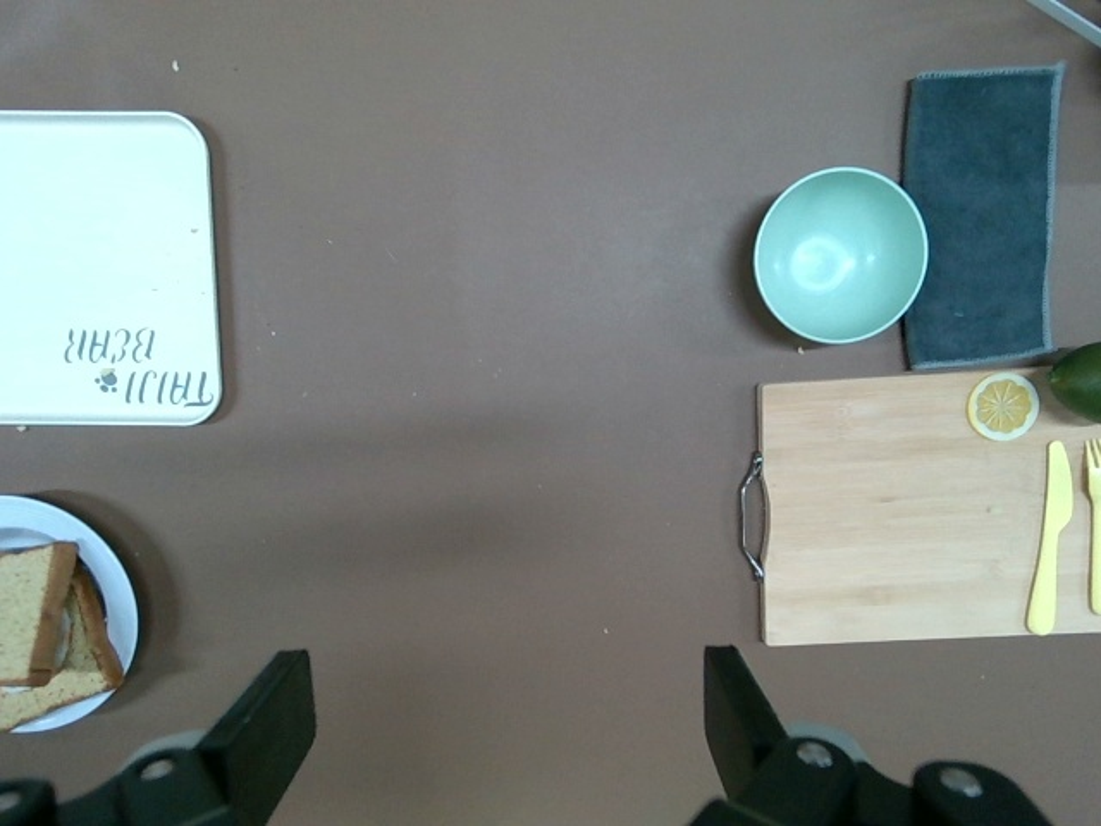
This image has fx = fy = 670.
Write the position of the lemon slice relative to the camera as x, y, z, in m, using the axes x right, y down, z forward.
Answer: 0.380, -0.010, 0.558
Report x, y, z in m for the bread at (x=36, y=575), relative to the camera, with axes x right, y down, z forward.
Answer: -0.434, 0.134, 0.553
